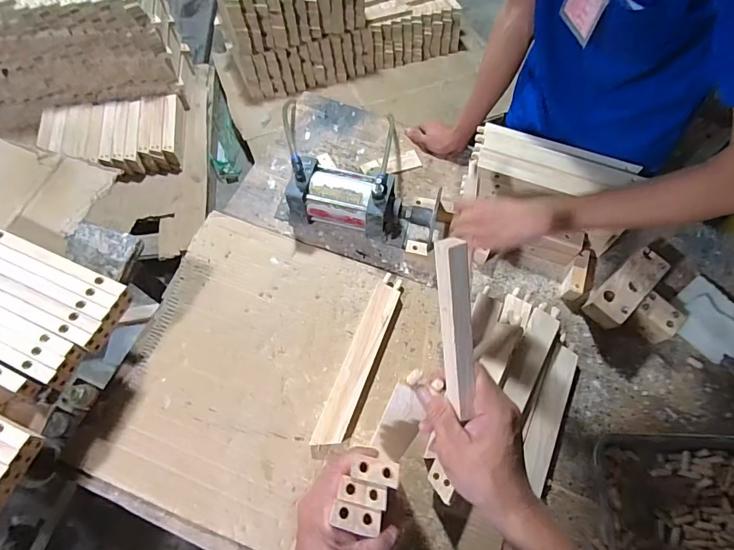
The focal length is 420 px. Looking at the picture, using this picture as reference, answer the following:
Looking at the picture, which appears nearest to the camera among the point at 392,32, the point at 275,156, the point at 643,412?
the point at 643,412

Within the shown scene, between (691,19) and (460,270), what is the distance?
1.675 feet

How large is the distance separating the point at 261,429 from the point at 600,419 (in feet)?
1.819

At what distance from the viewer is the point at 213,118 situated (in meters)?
1.849

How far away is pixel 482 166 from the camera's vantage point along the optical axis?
762 millimetres

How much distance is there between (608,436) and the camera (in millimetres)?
672

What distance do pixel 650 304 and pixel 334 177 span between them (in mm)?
599

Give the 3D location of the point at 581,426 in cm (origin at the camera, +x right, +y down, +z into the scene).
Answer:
(35.0, 24.8, 68.7)

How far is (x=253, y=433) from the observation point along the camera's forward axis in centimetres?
67.8

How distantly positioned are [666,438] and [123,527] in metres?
1.445

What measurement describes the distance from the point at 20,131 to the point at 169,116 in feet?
2.052

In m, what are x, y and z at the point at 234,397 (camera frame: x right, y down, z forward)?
(-0.217, 0.201, 0.701)

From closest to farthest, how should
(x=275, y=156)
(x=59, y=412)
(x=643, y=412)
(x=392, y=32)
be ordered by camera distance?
(x=643, y=412)
(x=275, y=156)
(x=59, y=412)
(x=392, y=32)

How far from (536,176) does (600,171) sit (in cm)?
12.4

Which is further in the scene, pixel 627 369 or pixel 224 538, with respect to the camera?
pixel 627 369

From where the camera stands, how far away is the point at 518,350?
0.683m

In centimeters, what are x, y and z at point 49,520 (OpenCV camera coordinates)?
(-87.4, 67.7, 118.5)

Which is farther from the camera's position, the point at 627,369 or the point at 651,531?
the point at 627,369

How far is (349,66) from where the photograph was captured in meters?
1.903

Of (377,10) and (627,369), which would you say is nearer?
(627,369)

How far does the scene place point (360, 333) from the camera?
72.4cm

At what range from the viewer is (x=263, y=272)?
0.794 meters

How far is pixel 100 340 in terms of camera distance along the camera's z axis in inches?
25.42
